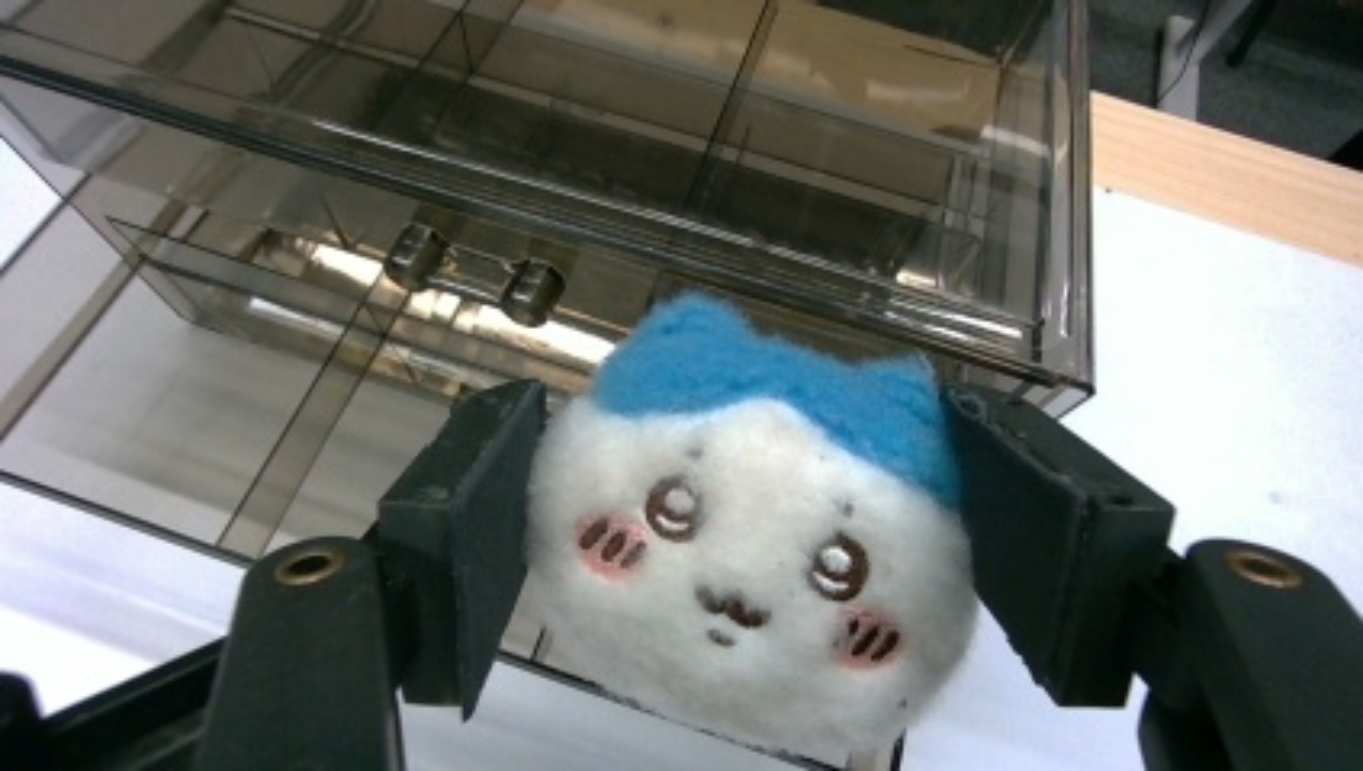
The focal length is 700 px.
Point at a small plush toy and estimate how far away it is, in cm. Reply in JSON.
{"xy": [750, 550], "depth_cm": 7.0}
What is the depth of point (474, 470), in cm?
6.9
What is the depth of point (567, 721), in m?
0.182
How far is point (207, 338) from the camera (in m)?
0.224
